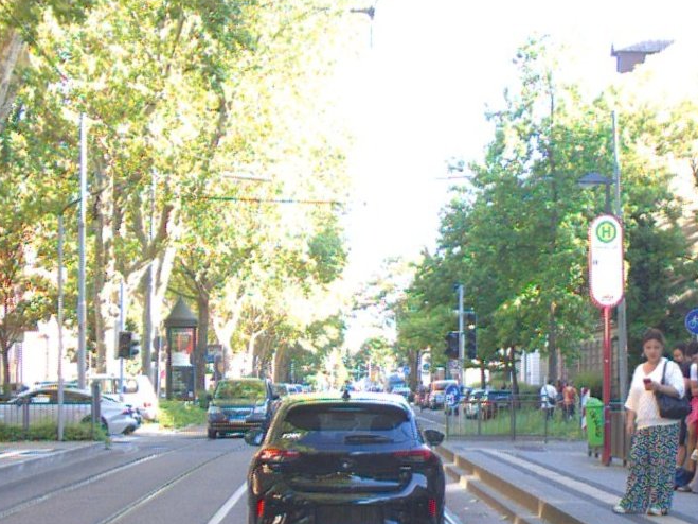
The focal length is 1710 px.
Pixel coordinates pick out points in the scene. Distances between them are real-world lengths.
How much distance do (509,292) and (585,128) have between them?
12964 mm

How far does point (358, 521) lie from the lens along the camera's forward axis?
1367 centimetres

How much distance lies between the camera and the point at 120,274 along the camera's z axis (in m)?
63.0

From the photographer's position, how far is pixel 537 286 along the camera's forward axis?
242ft

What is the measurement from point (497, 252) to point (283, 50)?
35.3 feet

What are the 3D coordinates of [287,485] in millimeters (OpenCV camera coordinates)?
(-496, 1722, 13773)

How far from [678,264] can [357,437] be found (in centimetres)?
6173

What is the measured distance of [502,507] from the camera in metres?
20.6

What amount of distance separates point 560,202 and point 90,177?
17.4 m

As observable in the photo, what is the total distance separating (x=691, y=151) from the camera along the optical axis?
70135mm

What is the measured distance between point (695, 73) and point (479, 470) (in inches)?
2112

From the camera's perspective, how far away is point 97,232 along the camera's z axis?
61.4 m

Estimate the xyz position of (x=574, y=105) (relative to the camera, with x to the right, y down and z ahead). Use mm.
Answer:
(8309, -5438, 63148)

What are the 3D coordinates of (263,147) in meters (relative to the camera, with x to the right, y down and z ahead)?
(-3.11, -3.93, 62.89)

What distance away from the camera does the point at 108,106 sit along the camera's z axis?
5823 centimetres

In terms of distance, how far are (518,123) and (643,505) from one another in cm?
4779

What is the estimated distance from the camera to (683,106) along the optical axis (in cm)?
7228

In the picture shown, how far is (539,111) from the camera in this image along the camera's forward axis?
62822mm
